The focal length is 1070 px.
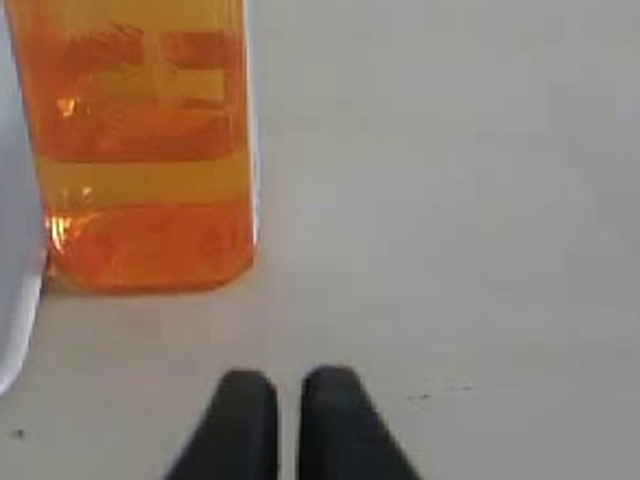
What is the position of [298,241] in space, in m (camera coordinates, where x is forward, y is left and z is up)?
(0.398, 0.008, 0.000)

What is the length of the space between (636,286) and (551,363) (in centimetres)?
5.2

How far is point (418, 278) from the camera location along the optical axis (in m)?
0.383

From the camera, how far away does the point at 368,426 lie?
102 mm

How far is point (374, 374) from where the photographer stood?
34.7 cm

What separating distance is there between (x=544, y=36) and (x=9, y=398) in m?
0.316

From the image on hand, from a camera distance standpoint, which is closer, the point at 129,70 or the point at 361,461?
the point at 361,461

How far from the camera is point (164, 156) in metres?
0.343

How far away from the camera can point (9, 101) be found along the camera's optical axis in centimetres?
47.1

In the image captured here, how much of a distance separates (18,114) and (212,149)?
0.503 feet

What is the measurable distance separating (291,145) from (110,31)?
14.2 centimetres

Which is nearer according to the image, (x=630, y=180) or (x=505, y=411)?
(x=505, y=411)

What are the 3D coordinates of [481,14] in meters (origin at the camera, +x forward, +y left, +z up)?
(0.542, -0.082, 0.115)

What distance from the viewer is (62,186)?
34.9cm

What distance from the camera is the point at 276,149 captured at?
1.459 ft

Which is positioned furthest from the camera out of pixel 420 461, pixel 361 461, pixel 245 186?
pixel 245 186

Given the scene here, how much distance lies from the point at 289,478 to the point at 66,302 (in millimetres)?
279

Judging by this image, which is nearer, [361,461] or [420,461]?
[361,461]

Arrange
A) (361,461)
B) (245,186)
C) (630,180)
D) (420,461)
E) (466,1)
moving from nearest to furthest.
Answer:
(361,461) < (420,461) < (245,186) < (630,180) < (466,1)

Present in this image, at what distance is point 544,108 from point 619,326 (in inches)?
5.42

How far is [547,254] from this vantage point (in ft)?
1.293

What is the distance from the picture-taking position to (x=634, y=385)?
345 millimetres

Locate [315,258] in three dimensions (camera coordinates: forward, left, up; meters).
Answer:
(0.391, 0.002, -0.007)
